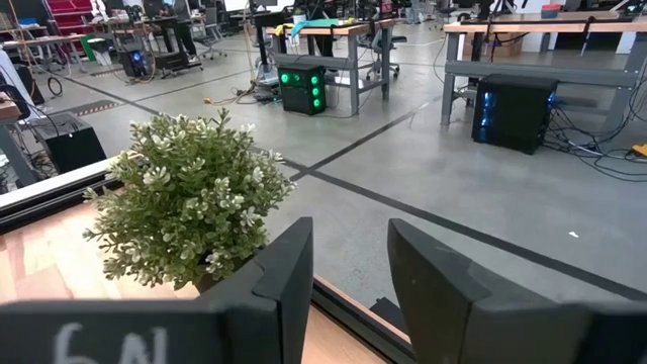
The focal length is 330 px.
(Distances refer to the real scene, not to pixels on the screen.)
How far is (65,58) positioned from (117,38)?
1.299 m

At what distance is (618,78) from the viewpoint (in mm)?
2117

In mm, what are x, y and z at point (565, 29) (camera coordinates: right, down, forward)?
(1585, -980, 2119)

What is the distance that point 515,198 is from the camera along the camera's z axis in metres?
1.916

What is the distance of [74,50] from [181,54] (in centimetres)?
195.3

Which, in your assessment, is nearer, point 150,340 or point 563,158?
point 150,340

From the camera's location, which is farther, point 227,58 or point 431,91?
point 227,58

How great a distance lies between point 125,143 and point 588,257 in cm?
351.7

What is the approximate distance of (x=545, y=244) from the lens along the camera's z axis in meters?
1.570

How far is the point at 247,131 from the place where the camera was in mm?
324

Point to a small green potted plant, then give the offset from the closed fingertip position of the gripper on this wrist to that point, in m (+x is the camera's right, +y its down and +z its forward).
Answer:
(187, 202), offset (-0.120, -0.001, 0.160)

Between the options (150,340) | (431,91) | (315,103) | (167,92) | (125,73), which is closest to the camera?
(150,340)

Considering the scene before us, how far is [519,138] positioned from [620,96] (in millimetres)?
638

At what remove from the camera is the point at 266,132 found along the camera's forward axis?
3213 millimetres

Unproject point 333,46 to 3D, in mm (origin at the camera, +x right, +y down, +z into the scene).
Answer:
(118, -1402, 3420)

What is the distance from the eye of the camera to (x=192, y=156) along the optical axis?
0.275m

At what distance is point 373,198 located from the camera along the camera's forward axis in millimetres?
2054

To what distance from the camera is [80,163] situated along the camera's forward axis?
77.41 inches
